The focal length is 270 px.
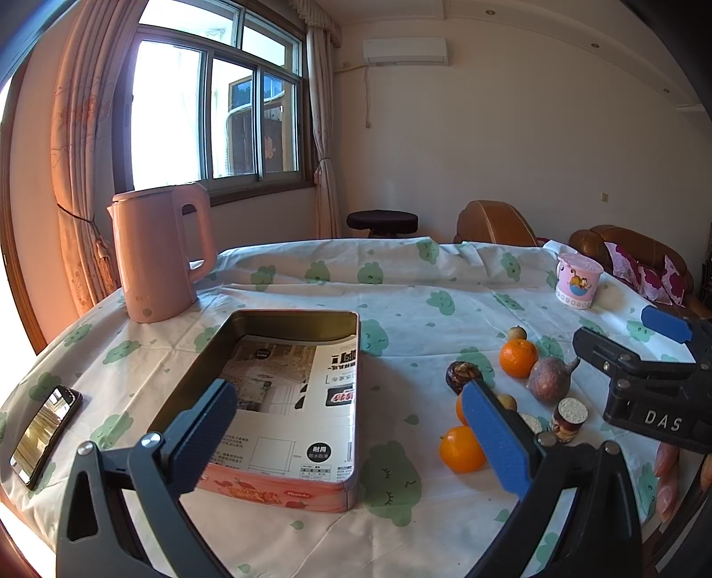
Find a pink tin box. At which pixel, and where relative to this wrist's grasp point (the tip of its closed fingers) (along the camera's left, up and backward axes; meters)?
(285, 483), offset (0.035, -0.065, 0.006)

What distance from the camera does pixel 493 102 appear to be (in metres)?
1.712

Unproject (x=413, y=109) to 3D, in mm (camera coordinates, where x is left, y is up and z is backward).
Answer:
(-603, 1804, -1996)

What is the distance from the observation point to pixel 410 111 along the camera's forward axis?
2.015 m

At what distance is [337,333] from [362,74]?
2.792 meters

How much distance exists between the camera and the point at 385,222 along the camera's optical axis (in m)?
2.050

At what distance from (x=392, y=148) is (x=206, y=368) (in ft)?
8.453

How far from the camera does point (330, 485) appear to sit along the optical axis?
0.124 metres

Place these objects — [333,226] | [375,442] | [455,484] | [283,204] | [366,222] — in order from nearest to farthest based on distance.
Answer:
[455,484] → [375,442] → [283,204] → [366,222] → [333,226]

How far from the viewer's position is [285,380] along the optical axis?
264 mm

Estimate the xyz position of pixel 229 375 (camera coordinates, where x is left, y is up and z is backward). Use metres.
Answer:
(0.127, -0.077, -0.265)

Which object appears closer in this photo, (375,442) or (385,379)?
(375,442)

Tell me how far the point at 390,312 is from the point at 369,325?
0.051 meters

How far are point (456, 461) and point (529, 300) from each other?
37.8 cm

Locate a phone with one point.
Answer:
(45, 429)

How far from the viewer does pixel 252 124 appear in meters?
1.524

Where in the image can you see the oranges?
[517, 357]

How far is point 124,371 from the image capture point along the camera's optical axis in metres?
0.251

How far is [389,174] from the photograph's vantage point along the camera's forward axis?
2361mm

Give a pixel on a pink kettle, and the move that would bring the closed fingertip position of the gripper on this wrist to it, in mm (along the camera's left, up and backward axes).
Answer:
(156, 256), offset (299, 110, -213)

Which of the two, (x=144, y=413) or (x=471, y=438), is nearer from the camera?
(x=471, y=438)
